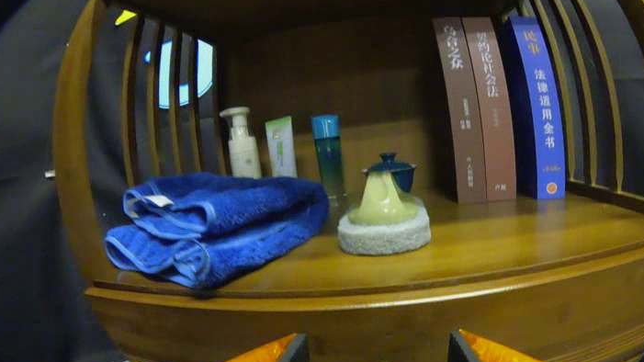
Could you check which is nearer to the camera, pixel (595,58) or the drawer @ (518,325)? the drawer @ (518,325)
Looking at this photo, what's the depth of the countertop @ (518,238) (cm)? 18.3 cm
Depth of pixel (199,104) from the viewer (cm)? 46.7 cm
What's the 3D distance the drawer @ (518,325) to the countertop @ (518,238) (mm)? 85 mm
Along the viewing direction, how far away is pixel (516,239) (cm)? 18.2 cm
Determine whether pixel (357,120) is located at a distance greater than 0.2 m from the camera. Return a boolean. true
